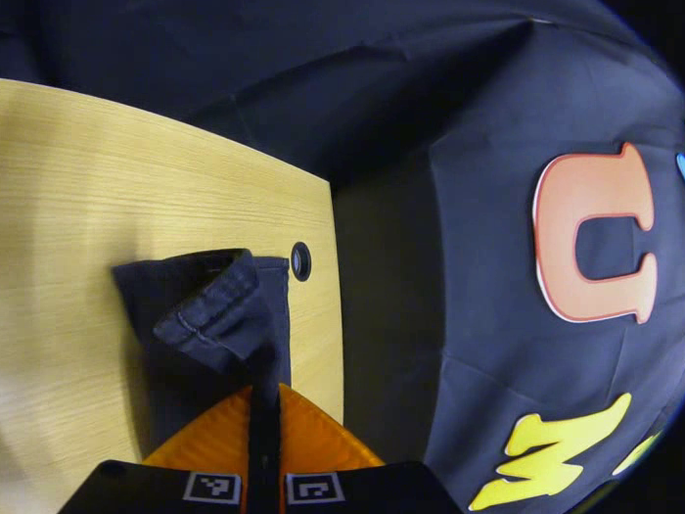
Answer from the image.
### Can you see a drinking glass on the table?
No, there isn't one.

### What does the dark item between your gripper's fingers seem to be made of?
Dark fabric, possibly denim.

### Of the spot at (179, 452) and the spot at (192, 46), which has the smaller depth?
spot at (179, 452)

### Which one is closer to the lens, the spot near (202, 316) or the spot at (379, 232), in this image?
spot near (202, 316)

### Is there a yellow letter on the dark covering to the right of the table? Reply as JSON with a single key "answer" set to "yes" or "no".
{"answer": "yes"}

